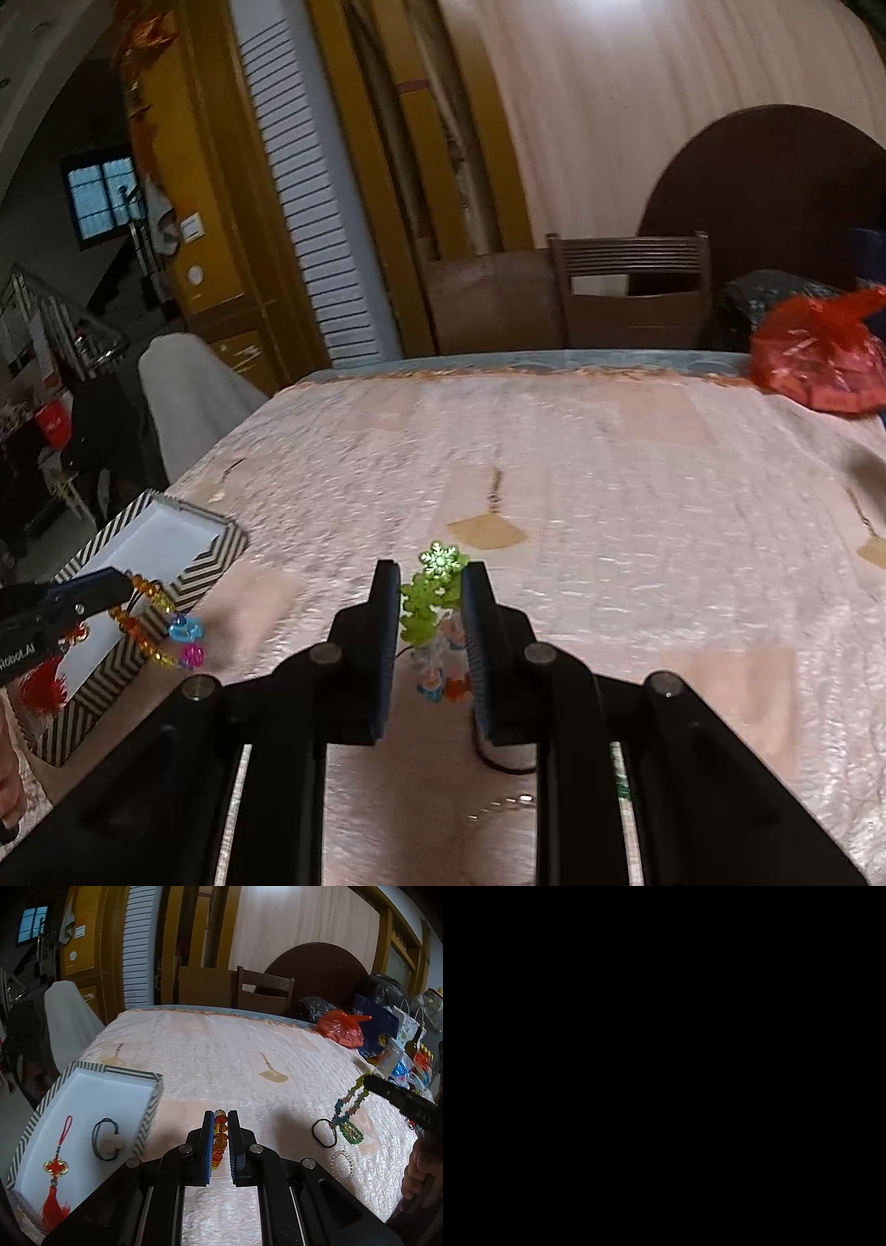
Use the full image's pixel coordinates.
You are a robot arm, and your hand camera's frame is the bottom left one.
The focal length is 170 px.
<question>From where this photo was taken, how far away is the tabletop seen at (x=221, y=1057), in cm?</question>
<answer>40.7 centimetres</answer>
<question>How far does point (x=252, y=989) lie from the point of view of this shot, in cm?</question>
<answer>114.8 centimetres</answer>
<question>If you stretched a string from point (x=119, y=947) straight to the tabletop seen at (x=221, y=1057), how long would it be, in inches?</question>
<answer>41.1 inches</answer>
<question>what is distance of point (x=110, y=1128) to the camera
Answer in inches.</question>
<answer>8.5 inches</answer>
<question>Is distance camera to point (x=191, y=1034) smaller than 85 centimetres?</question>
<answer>yes</answer>
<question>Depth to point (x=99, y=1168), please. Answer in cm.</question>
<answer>16.4 centimetres</answer>
